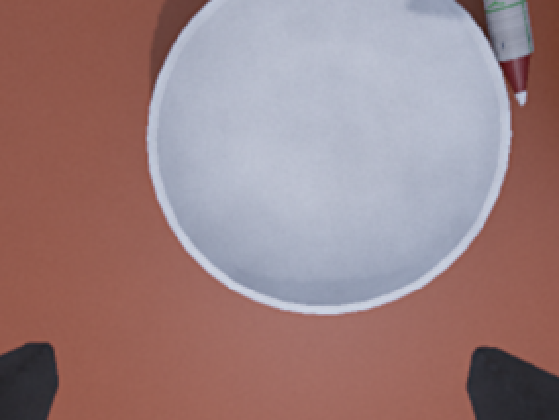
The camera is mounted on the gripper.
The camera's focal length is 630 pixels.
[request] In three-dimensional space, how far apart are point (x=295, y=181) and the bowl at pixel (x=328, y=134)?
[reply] 0.9 in.
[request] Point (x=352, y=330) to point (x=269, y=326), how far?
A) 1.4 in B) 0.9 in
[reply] A) 1.4 in
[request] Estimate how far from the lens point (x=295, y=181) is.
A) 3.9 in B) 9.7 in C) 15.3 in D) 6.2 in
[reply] B) 9.7 in
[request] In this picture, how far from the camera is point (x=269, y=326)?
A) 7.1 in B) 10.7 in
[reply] B) 10.7 in
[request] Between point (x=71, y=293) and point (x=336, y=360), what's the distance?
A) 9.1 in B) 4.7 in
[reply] B) 4.7 in
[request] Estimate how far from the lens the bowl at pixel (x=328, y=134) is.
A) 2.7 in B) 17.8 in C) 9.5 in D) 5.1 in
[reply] C) 9.5 in
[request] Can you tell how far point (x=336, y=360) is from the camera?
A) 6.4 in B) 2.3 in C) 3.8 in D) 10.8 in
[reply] D) 10.8 in
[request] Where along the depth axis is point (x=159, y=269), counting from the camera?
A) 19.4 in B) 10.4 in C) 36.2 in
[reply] B) 10.4 in
